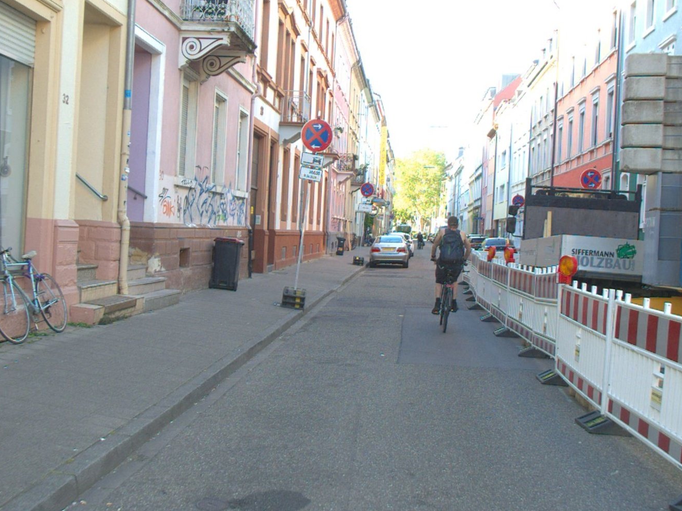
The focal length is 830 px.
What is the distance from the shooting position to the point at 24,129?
31.0 feet

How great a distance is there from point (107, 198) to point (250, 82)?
9.51 meters

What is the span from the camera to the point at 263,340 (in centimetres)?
1086

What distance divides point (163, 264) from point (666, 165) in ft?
25.7

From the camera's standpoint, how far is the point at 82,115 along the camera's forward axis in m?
11.6

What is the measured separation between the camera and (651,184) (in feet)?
37.3

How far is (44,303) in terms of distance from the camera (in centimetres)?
901

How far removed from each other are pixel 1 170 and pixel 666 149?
27.2ft

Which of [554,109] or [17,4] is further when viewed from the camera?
[554,109]

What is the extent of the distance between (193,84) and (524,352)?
326 inches

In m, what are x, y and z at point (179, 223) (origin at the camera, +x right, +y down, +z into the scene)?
(-2.91, -0.54, 14.84)

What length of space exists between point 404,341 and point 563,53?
37.5 meters

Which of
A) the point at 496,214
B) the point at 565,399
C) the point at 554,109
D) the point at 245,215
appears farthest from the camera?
the point at 496,214

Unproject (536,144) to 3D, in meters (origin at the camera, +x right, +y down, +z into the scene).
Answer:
(12.39, -6.72, 53.79)

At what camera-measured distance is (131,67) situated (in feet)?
38.4

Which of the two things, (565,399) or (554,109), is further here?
(554,109)

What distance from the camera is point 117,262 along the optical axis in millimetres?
11783

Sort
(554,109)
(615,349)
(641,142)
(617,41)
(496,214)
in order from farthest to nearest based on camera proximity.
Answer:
(496,214) > (554,109) > (617,41) > (641,142) > (615,349)

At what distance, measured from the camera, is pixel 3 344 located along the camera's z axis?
7952 millimetres

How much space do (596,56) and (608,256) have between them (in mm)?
26467

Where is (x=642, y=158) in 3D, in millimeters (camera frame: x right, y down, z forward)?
(3828, -1180, 10867)

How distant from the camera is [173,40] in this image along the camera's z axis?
14.1 metres
